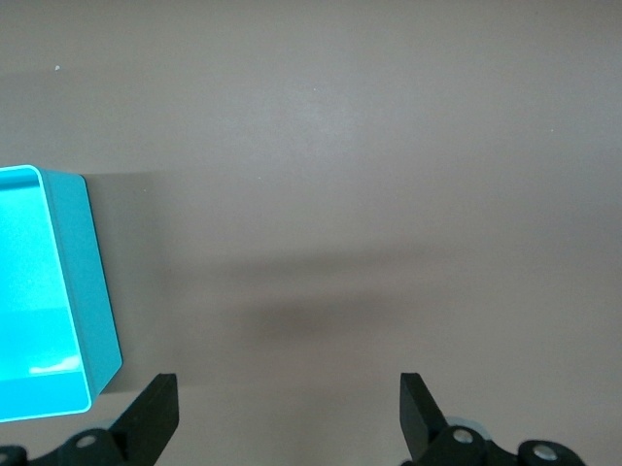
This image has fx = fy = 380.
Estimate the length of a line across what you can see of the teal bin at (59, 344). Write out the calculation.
Real size ≈ 32.0 cm
Edge pixels: (60, 173), (60, 414)
Size in the image = 414 - 173 = 241 px
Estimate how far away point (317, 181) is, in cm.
54.1
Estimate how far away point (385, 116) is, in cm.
52.6
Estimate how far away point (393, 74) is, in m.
0.52
